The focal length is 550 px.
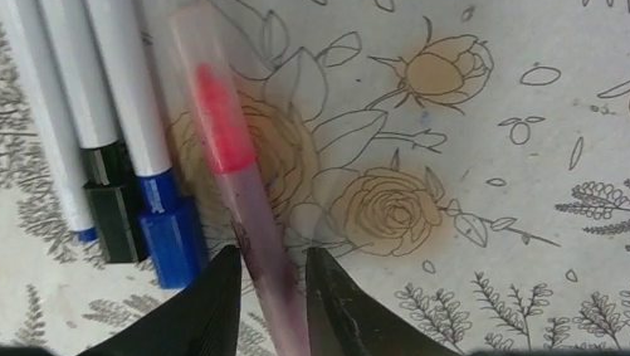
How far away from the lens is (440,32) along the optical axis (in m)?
0.124

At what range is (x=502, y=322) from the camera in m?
0.158

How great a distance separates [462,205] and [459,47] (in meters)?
0.041

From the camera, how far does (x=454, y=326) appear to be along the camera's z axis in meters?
0.159

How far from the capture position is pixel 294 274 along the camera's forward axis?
155 mm

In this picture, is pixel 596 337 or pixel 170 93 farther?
pixel 596 337

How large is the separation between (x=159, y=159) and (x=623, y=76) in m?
0.109

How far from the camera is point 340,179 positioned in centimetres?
14.2

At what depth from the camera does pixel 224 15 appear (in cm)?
12.6

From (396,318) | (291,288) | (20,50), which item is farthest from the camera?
(291,288)

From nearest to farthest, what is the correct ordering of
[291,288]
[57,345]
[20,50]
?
[20,50]
[291,288]
[57,345]

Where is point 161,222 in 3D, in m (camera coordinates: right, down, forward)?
(-0.039, 0.011, 0.137)

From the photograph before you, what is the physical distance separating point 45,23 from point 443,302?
0.415 feet

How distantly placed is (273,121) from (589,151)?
7.6 centimetres

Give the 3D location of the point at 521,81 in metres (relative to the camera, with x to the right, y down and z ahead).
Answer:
(0.047, -0.022, 0.128)

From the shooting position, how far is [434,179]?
140 mm

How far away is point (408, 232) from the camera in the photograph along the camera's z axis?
147 millimetres

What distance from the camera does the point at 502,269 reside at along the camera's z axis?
0.150 meters

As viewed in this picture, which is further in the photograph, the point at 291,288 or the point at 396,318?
the point at 291,288

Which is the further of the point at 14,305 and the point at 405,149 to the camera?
the point at 14,305

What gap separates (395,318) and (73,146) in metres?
0.092

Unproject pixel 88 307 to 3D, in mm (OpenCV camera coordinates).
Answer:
(-72, 41, 167)
